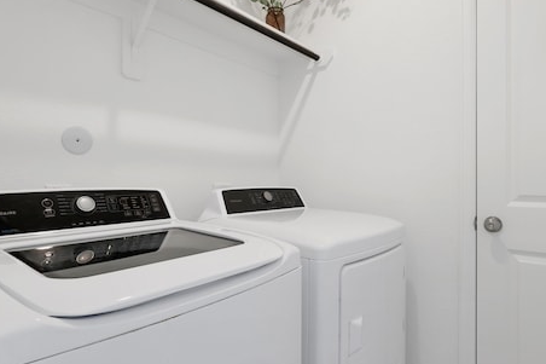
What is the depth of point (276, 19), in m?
1.829
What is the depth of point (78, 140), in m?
1.214
